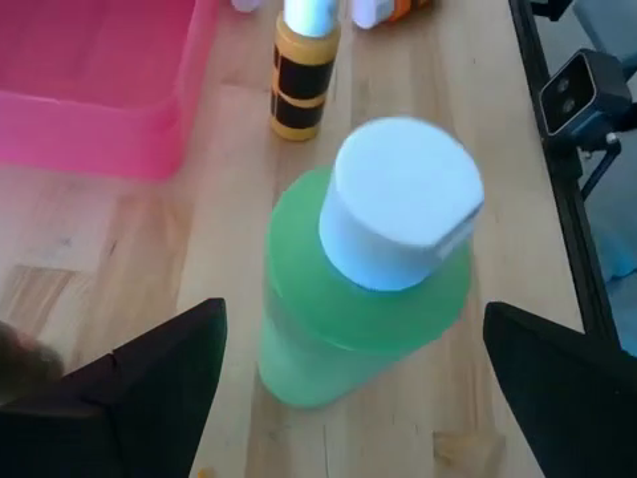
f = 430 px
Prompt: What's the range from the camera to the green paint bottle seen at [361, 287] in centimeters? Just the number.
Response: 8.8

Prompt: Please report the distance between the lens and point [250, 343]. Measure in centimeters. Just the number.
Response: 21.7

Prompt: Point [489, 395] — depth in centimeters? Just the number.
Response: 22.3

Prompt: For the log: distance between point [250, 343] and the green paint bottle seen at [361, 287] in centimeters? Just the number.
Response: 14.3

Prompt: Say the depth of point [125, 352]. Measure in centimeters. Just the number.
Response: 7.5

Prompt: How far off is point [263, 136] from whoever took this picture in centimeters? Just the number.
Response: 27.4

